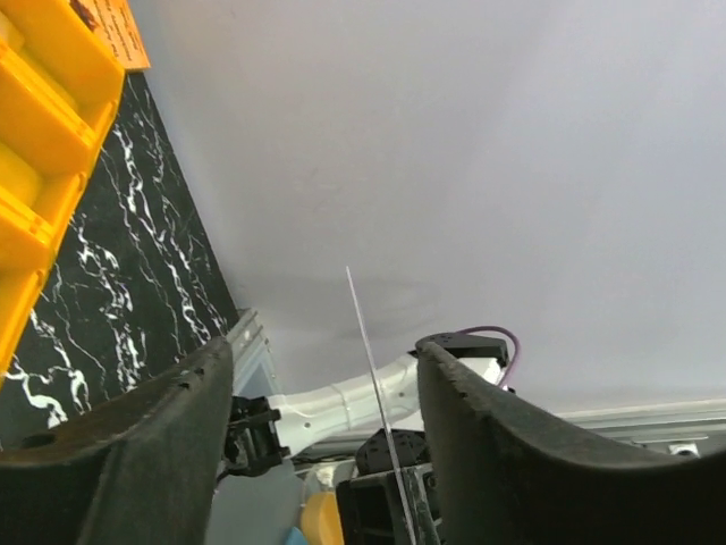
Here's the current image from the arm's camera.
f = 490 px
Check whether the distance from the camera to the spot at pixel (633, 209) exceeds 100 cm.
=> no
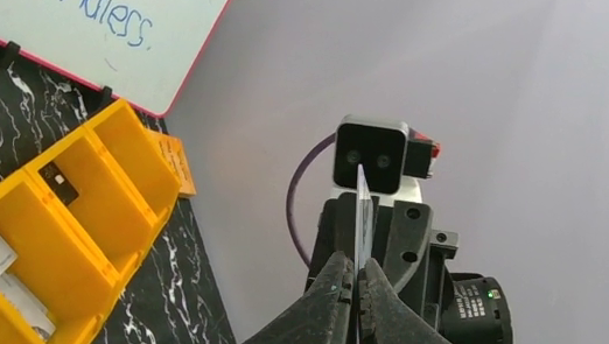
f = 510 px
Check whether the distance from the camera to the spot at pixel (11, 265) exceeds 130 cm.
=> no
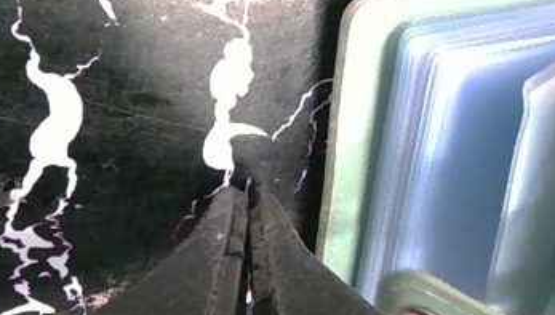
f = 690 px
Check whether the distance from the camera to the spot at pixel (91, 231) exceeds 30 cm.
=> no
